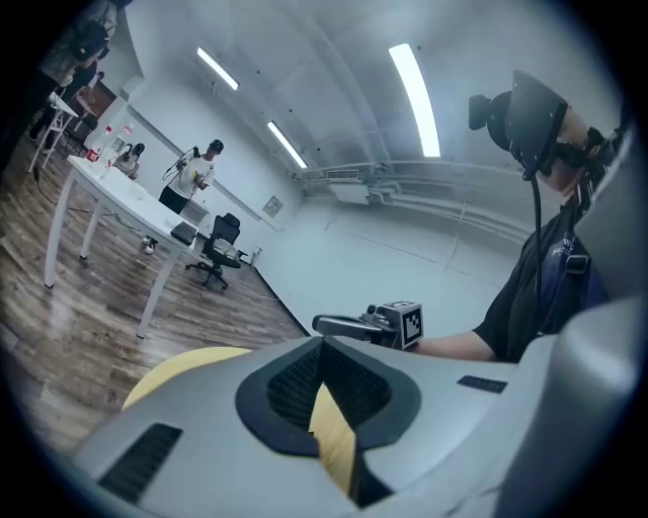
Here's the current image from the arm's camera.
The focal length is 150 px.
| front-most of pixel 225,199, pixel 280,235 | Pixel 225,199. |
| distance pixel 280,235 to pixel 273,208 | 0.95 metres. |
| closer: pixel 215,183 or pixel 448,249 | Pixel 448,249. |
